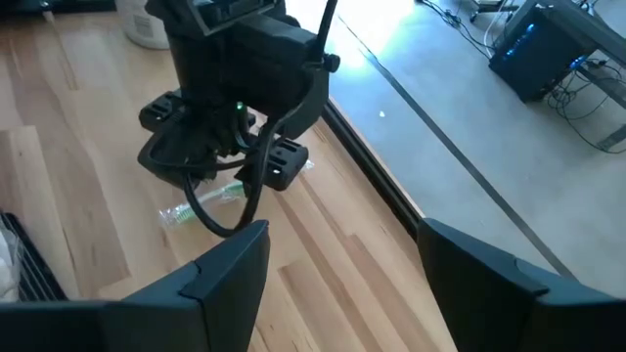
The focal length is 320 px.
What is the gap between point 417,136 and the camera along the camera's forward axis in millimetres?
1880

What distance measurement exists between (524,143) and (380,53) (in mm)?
1169

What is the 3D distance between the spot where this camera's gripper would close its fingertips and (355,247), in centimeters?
29.9

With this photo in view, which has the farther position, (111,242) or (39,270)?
(111,242)

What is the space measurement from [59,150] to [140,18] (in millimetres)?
221

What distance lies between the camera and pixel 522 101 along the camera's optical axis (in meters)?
2.45

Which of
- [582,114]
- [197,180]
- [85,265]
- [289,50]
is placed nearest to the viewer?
[289,50]

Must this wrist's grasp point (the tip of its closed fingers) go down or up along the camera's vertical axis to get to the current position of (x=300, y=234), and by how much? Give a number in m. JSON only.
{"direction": "down", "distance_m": 0.054}

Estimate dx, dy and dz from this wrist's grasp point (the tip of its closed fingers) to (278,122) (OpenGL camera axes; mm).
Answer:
(-40, 57, -120)

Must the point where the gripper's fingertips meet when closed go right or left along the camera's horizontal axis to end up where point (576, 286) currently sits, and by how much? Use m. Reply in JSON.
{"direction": "right", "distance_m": 0.041}

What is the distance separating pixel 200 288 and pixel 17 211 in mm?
385

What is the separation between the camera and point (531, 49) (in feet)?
7.70

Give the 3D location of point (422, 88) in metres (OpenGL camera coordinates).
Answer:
(0.706, 0.596, -2.166)

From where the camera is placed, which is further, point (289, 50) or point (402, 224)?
point (402, 224)

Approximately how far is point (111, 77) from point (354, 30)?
2.18m

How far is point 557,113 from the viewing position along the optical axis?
2.48 meters

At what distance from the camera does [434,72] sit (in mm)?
2322

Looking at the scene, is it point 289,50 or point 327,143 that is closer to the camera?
point 289,50

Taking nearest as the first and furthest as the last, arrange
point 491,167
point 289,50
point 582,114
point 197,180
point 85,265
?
point 289,50, point 197,180, point 85,265, point 491,167, point 582,114

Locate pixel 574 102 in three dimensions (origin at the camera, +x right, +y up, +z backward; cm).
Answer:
(204.1, 58.4, -250.0)

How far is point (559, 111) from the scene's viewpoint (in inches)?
96.86

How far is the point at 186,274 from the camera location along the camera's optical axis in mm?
67

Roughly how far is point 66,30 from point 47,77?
102 millimetres

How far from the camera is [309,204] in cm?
41.5

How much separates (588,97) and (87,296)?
11.015ft

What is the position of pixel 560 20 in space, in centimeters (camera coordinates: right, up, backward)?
(168.0, 108.0, -217.5)

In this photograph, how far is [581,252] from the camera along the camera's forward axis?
1713 millimetres
